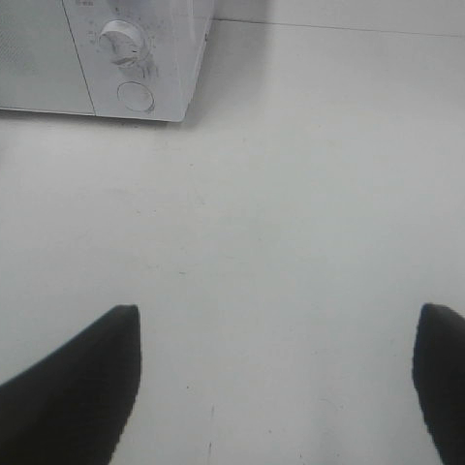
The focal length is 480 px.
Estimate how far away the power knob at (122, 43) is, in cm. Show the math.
Real size ≈ 3.4 cm
Opposite edges: (109, 53), (140, 30)
Apparent size = sqrt((140 - 109)^2 + (53 - 30)^2) = 39 px
Depth = focal length * real size / apparent size = 480 * 3.4 / 39 = 41.8 cm
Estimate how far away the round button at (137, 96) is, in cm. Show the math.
Real size ≈ 3.4 cm
Opposite edges: (118, 96), (152, 96)
Apparent size = 152 - 118 = 34 px
Depth = focal length * real size / apparent size = 480 * 3.4 / 34 = 48.0 cm
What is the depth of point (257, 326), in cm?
38.5
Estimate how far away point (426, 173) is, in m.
0.510
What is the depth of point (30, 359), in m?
0.359
